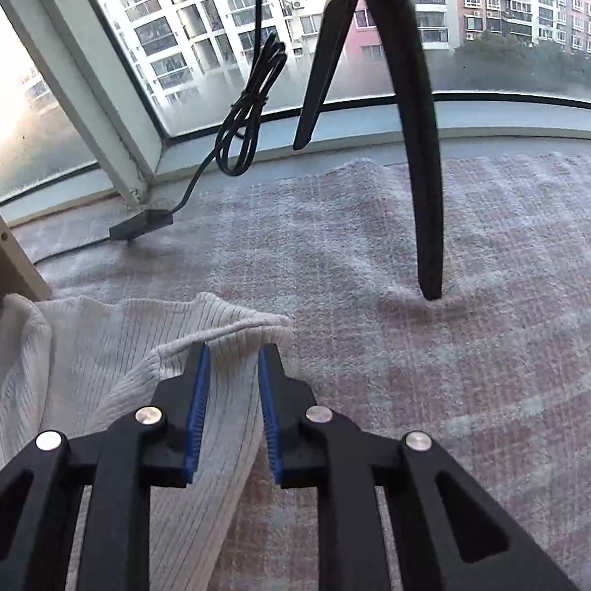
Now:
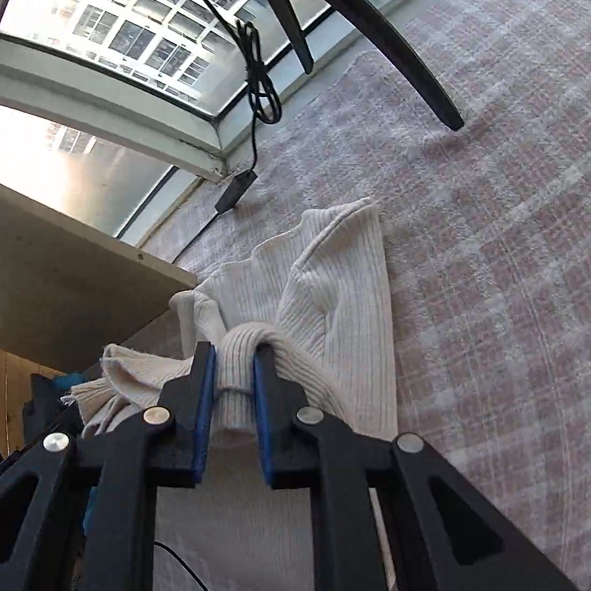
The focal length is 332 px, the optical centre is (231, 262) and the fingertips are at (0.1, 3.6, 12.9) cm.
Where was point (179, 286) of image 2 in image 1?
[24, 290]
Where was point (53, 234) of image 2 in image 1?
out of view
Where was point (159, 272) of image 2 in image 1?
[12, 264]
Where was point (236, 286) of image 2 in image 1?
[83, 330]
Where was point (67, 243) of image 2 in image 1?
out of view
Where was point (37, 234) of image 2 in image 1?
out of view
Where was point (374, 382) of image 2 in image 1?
[197, 537]
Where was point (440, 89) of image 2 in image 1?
[441, 244]
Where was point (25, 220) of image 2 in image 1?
out of view
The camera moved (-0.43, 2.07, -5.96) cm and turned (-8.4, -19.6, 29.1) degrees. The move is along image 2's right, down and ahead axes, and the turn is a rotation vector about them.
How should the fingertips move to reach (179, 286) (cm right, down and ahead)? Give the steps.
Same point in image 1: (24, 290)
Lens distortion: too large to triangulate
Depth ≈ 37.1 cm
Right of the camera = (x - centre x) · depth / focal length = (179 - 231) · 37.1 / 332 = -5.8 cm
Down from the camera = (y - centre y) · depth / focal length = (286 - 262) · 37.1 / 332 = 2.7 cm
Offset = (right, down, depth) - fingertips = (-5.8, 2.7, 37.1) - (0.1, 3.6, 12.9) = (-5.9, -0.9, 24.2) cm
Would the fingertips close on that exact spot? no
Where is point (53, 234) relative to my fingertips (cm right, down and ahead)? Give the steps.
Same point in image 1: out of view, so can't triangulate
Depth ≈ 29.6 cm
Right of the camera ≈ -17.8 cm
Down from the camera ≈ -2.8 cm
Offset = (right, down, depth) - fingertips = (-17.8, -2.8, 29.6) - (0.1, 3.6, 12.9) = (-17.9, -6.4, 16.7) cm
Would the fingertips close on that exact spot? no
